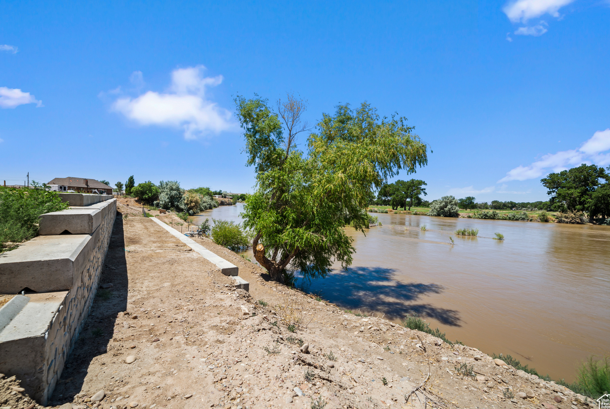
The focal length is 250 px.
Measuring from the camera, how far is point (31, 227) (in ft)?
12.4

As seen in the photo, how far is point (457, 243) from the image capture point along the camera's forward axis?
23.2 meters

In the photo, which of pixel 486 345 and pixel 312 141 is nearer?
pixel 486 345

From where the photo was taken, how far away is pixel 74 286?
9.89ft

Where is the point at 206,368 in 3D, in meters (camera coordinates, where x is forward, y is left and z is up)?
(2.99, 1.17, -1.96)

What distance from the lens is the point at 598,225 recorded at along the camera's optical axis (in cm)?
4705

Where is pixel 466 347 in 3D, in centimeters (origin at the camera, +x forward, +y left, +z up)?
(498, -323, -285)

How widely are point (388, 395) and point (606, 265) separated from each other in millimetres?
23261

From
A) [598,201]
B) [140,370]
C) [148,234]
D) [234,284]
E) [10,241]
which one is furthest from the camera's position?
[598,201]

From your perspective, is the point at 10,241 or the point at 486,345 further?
the point at 486,345

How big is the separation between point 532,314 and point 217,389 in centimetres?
1124

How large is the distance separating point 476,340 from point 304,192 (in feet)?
22.0

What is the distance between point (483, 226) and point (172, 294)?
46.7 m

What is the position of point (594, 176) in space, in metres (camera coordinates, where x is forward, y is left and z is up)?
(52.39, -60.78, 5.91)

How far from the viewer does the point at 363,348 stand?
15.0 feet

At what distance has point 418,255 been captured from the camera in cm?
1780

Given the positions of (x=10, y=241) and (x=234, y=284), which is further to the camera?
(x=234, y=284)

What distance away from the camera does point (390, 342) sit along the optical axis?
4906 mm

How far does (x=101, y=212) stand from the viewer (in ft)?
18.8

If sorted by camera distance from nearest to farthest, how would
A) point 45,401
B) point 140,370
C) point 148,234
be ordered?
point 45,401 < point 140,370 < point 148,234

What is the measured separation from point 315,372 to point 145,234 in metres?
11.6

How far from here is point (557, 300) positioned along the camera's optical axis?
34.0ft

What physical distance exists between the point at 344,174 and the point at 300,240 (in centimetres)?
272
